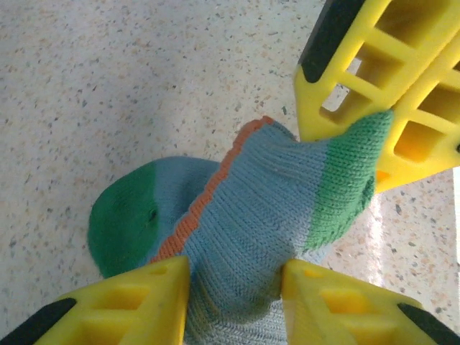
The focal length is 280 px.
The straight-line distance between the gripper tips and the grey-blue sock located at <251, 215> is 0.023 meters.
